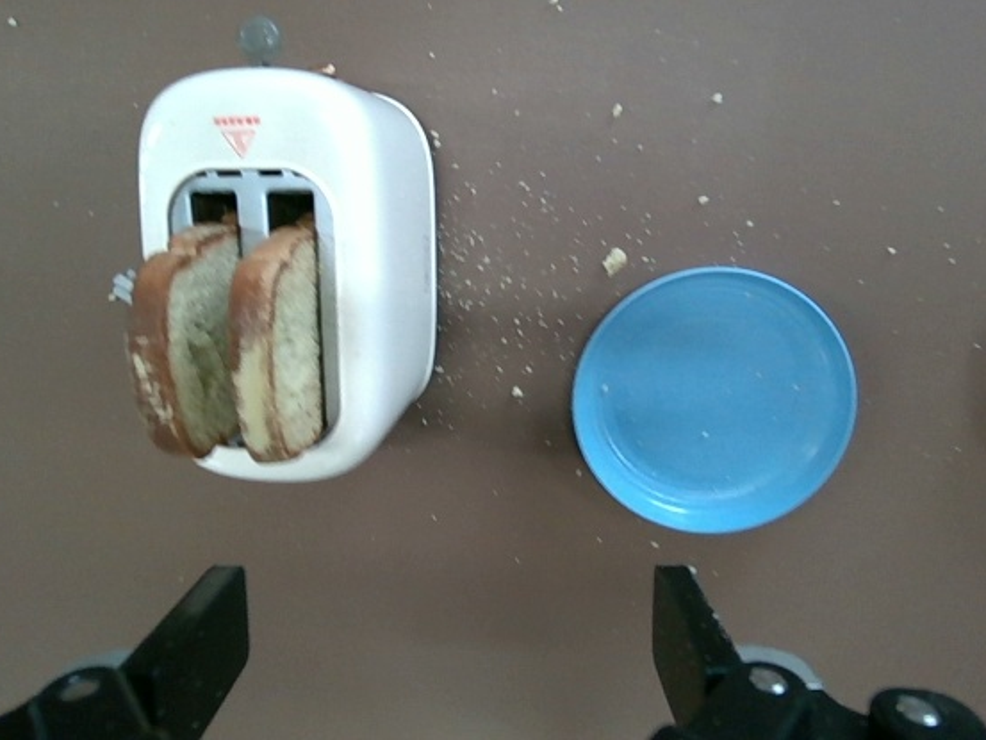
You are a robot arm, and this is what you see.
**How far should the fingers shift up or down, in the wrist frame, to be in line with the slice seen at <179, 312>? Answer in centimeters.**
Go 5.3 centimeters up.

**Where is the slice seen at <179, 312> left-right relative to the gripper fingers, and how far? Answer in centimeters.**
13.1 centimeters to the left, roughly.

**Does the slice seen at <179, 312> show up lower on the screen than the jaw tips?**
No.

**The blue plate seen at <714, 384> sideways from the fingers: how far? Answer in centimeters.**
Roughly 17.0 centimeters to the right.

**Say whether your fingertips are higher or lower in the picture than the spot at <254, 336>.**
The fingertips are lower in the picture.

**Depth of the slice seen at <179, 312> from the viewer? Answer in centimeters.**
30.6 centimeters from the camera.

